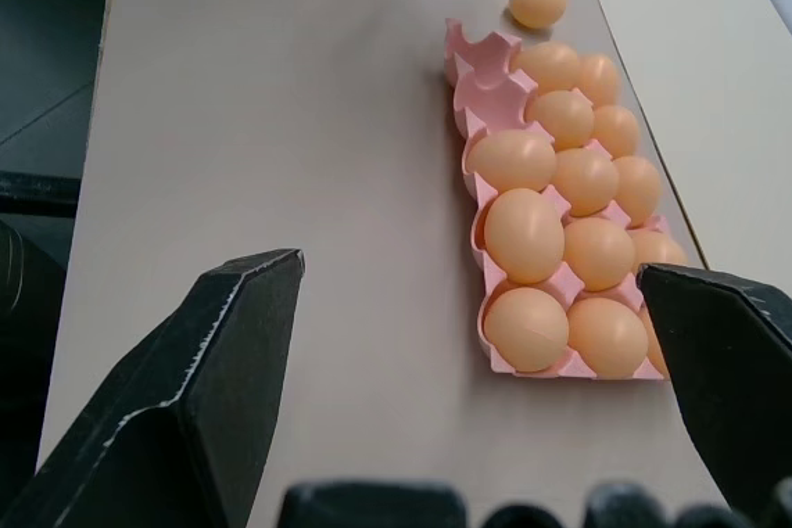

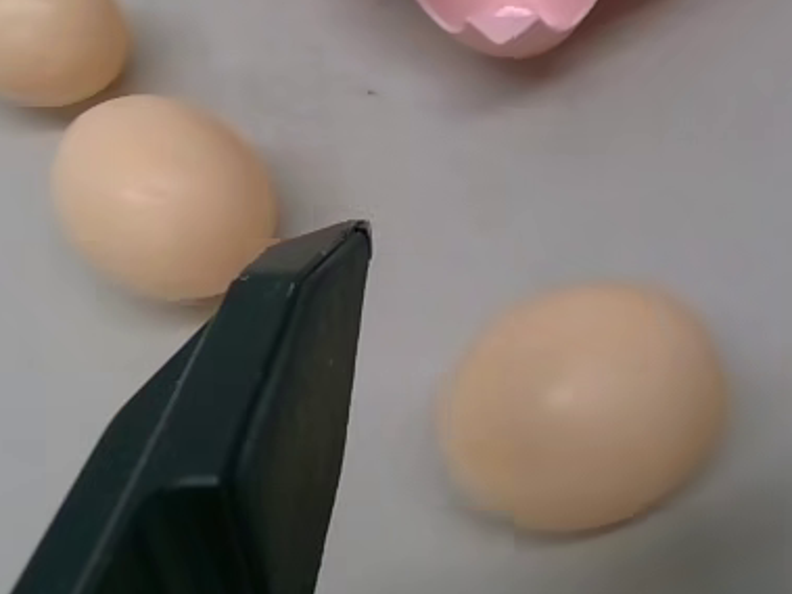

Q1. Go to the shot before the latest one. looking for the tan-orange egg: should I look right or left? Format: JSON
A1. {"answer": "right"}

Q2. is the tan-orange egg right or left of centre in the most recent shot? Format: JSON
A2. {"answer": "right"}

